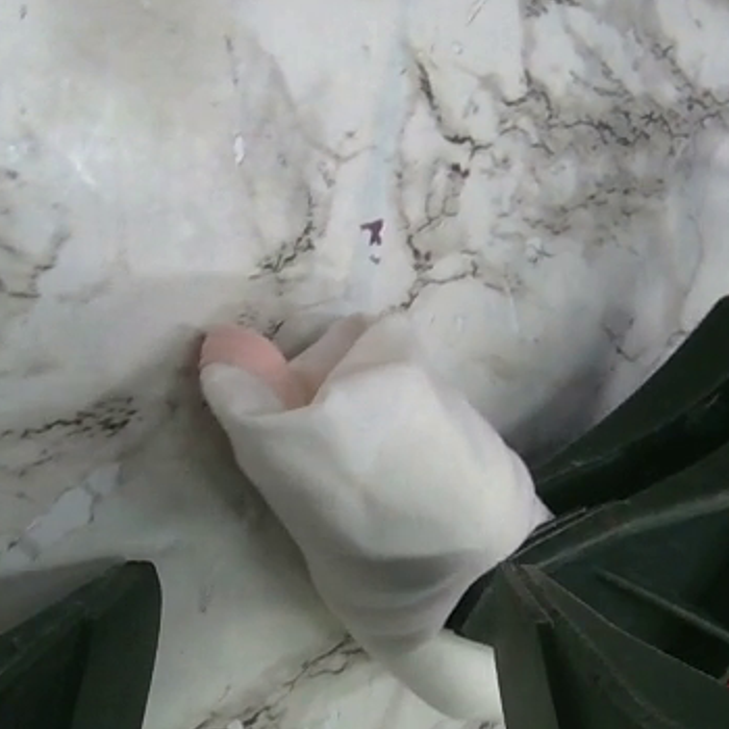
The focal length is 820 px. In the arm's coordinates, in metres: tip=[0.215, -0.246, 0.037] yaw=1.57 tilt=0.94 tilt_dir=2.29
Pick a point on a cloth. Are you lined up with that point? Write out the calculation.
Cloth: at (400, 496)
Where the gripper would land if it went straight down: (229, 543)
Error right in the image ~ 0.020 m
Error up in the image ~ 0.013 m
Image right, in the arm's axes = (cos(yaw), sin(yaw)) = (cos(1.57), sin(1.57)) = (0.001, 1.000)
Image up, in the arm's axes = (-sin(yaw), cos(yaw)) = (-1.000, 0.001)
Move = error right * image right + error up * image up = 0.020 * (0.001, 1.000) + 0.013 * (-1.000, 0.001) = (-0.013, 0.020) m
Target = tip + move = (0.215, -0.246) + (-0.013, 0.020) = (0.202, -0.226) m
Distance to move = sqrt((-0.013)**2 + 0.020**2) = 0.024 m
Lined up (within 0.02 m)? 0.024 >= 0.02, so no
